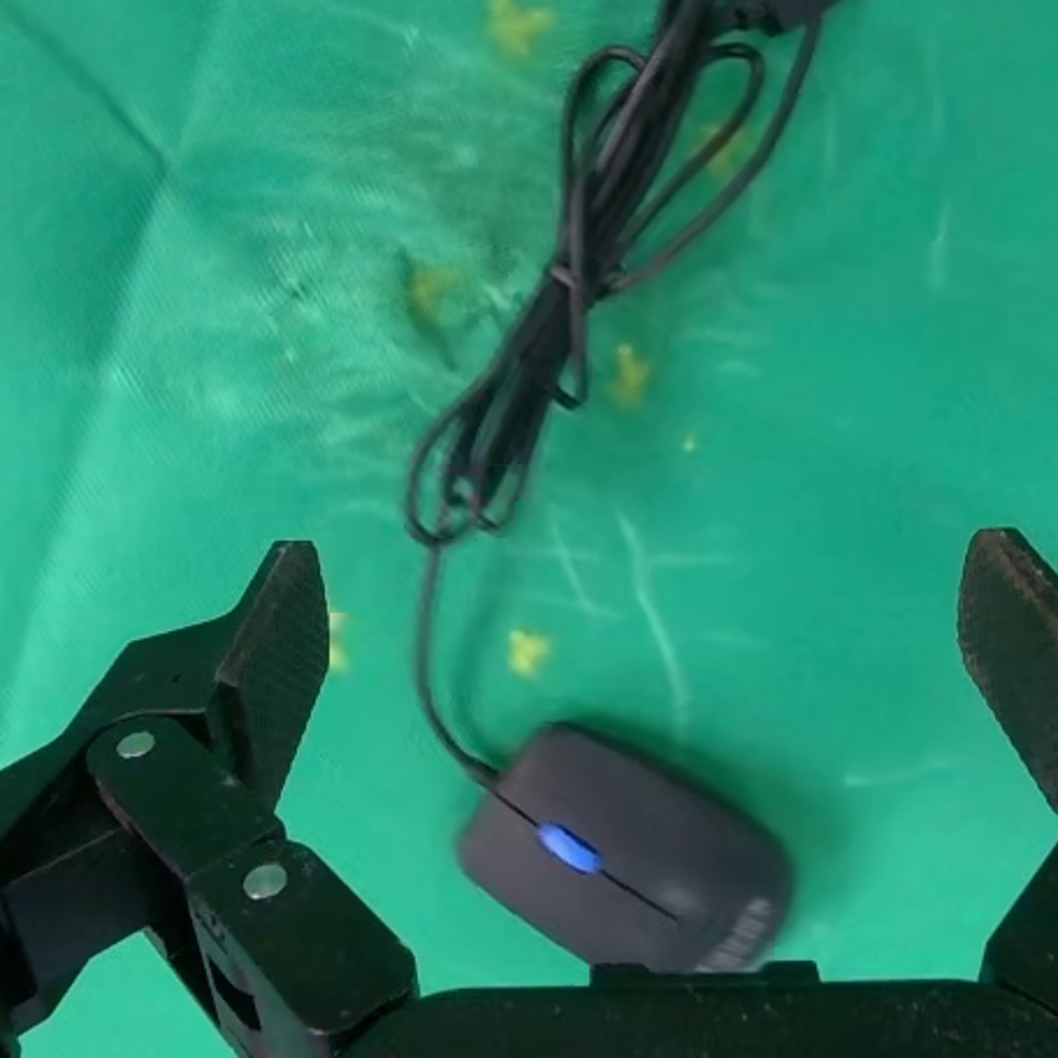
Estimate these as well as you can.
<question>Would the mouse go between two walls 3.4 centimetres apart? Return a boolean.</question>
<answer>False</answer>
